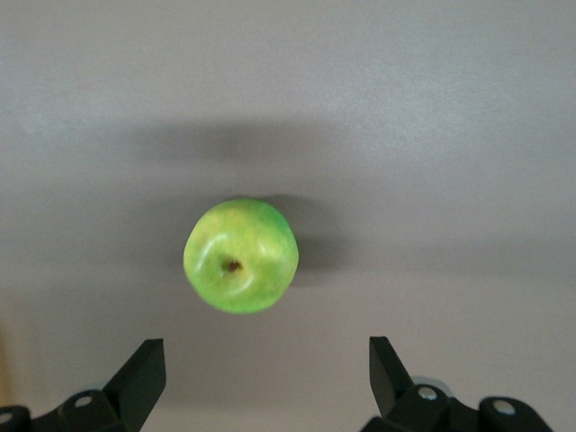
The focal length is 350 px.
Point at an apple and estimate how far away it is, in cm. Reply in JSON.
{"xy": [240, 251], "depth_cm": 22.8}
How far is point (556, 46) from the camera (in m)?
0.238
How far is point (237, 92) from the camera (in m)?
0.265
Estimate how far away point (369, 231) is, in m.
0.282
